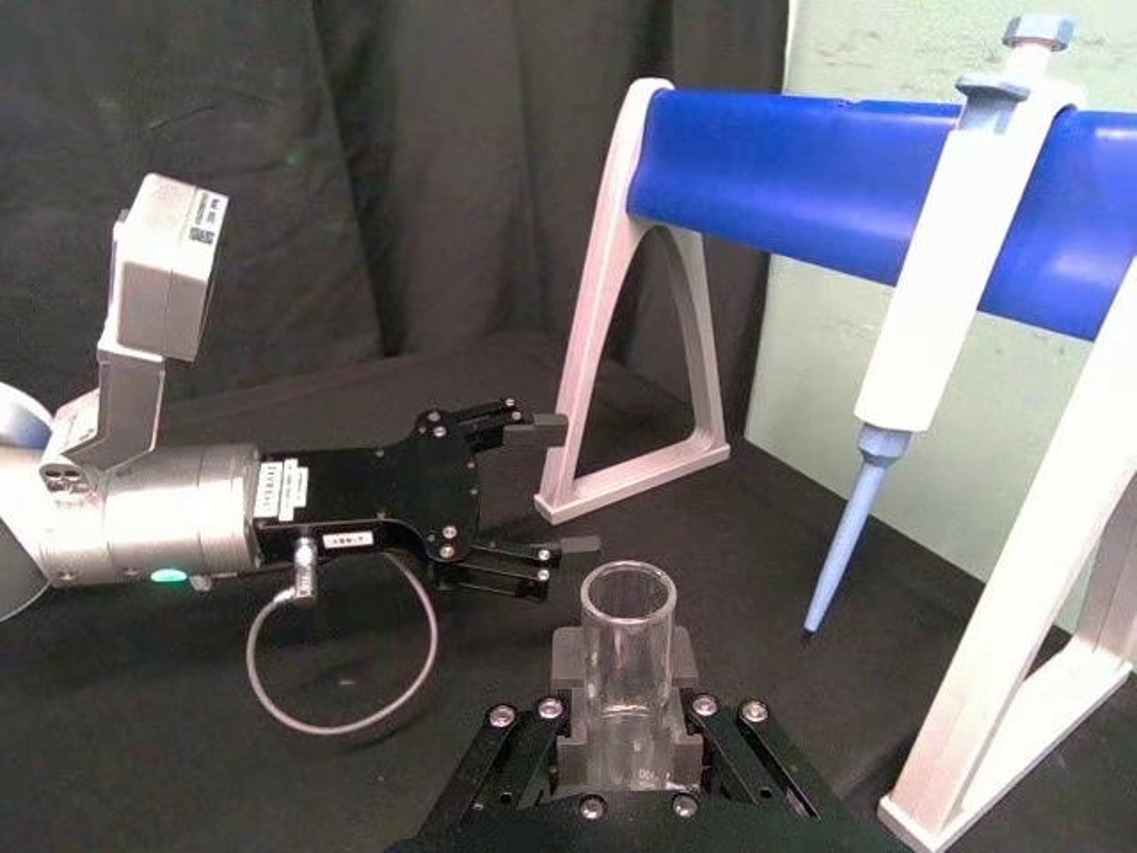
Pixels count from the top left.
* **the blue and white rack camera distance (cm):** 24
